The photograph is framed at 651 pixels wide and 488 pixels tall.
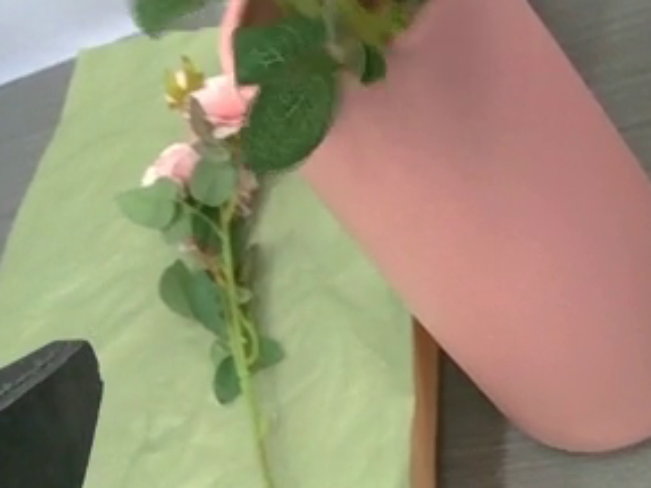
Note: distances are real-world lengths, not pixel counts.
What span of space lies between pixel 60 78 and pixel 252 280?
37.8cm

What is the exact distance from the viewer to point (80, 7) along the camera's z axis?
0.903 metres

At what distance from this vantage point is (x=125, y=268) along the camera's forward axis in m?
0.730

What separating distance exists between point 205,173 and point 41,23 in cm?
35.2

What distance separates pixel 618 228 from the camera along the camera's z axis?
0.361 m

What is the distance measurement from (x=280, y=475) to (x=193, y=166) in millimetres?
224

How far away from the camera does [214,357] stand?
0.632 meters

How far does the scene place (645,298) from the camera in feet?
1.272

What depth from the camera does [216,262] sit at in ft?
2.125

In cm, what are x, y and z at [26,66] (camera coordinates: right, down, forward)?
(-29.1, -17.3, 98.2)

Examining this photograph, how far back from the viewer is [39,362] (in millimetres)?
135

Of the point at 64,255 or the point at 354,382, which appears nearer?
the point at 354,382

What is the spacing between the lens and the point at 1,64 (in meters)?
0.984

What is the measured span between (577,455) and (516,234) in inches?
7.40

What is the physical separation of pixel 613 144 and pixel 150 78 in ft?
1.800

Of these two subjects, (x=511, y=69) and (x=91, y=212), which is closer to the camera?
(x=511, y=69)

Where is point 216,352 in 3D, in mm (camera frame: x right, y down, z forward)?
(-68, 69, 631)

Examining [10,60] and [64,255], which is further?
[10,60]

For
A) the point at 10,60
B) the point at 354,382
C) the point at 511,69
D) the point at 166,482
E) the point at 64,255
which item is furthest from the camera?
the point at 10,60

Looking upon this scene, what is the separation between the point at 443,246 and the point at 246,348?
29.7cm

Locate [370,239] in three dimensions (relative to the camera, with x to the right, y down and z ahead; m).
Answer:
(0.017, -0.002, 0.347)

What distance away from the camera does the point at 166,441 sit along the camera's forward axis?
24.57 inches

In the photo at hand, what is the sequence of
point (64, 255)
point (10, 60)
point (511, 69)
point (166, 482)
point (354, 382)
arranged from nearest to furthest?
point (511, 69), point (354, 382), point (166, 482), point (64, 255), point (10, 60)
